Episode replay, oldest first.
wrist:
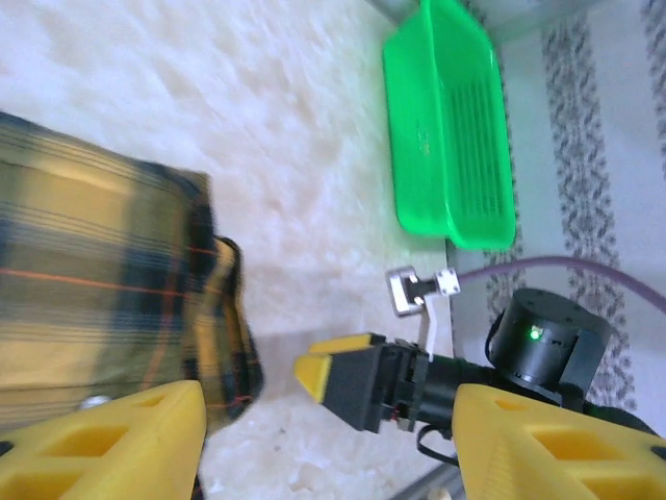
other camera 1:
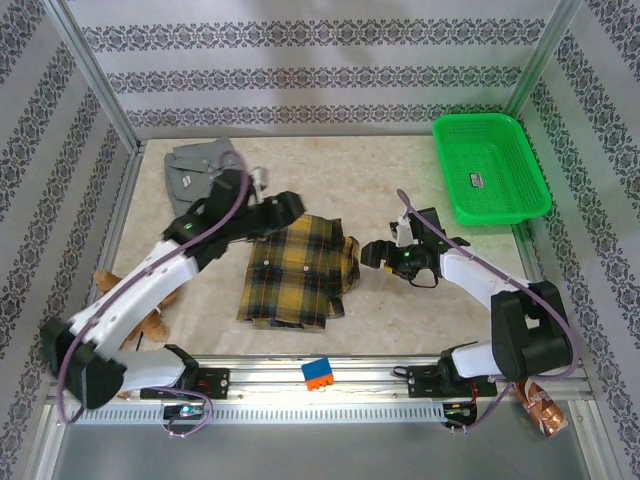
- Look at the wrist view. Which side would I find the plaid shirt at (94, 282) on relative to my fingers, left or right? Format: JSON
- {"value": "left"}
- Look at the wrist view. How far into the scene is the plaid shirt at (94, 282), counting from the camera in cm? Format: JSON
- {"value_cm": 23.0}
